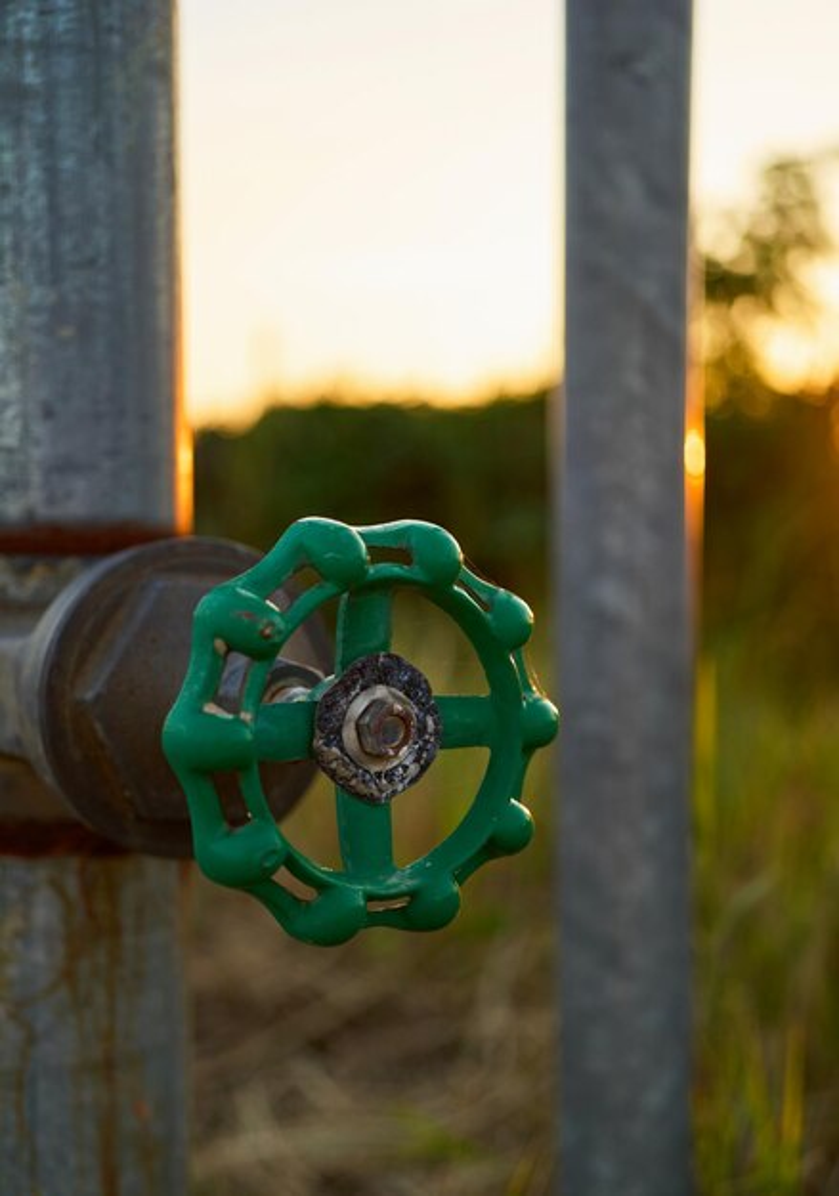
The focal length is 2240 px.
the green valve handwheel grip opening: 7 centimeters.
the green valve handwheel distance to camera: 37 centimeters.
